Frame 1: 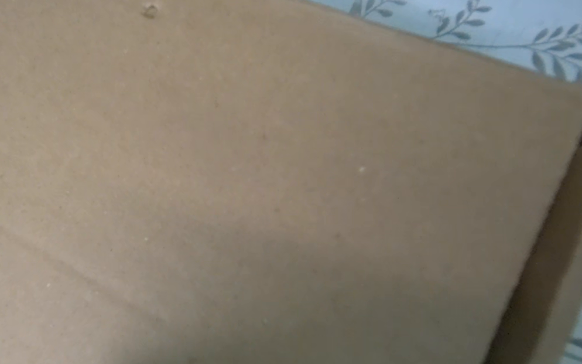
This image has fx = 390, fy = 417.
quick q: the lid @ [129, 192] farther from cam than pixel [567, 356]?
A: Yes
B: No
B
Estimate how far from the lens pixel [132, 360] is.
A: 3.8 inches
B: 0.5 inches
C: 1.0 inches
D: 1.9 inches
A
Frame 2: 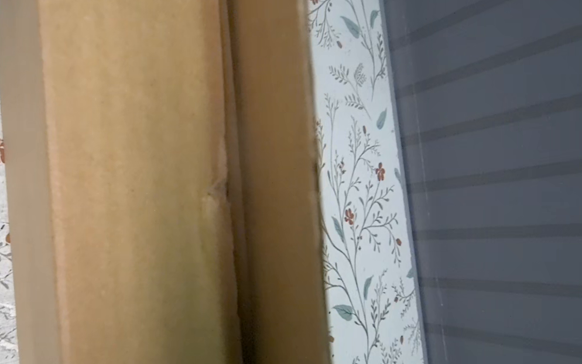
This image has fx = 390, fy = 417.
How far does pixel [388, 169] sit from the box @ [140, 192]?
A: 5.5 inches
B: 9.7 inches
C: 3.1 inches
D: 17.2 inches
D
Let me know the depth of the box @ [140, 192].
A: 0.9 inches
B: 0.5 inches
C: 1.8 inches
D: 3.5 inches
D
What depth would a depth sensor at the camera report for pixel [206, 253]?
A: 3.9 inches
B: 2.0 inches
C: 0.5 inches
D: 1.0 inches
A
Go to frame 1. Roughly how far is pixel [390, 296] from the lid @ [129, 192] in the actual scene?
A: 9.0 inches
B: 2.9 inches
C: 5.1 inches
B
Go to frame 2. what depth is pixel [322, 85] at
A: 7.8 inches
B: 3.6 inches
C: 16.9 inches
C
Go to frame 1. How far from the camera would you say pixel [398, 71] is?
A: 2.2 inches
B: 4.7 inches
B
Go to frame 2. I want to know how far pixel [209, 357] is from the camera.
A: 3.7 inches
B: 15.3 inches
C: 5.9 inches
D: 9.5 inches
A
